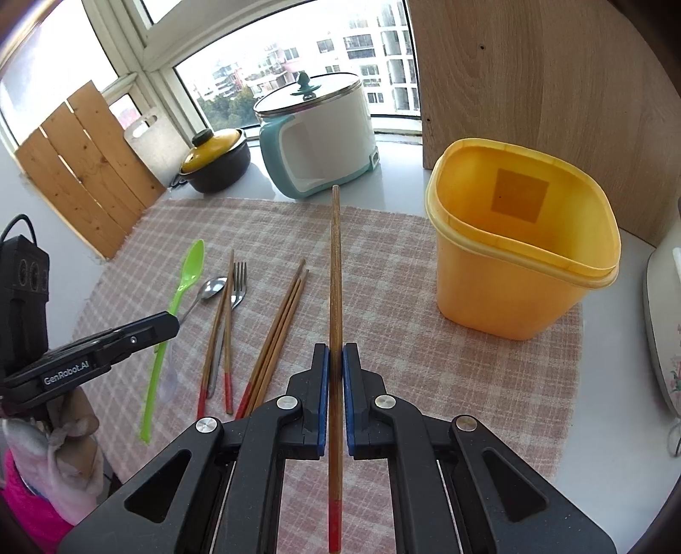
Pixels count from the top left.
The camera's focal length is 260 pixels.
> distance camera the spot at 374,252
around 31cm
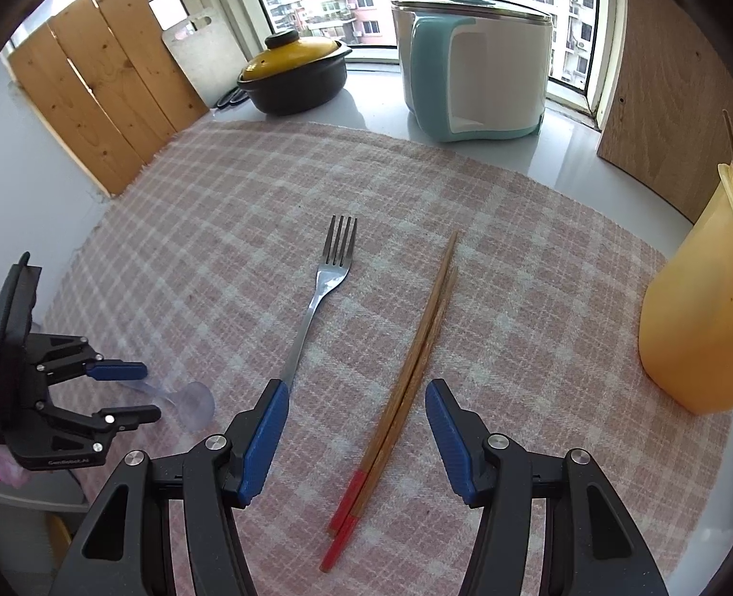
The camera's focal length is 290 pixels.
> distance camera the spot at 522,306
around 18cm
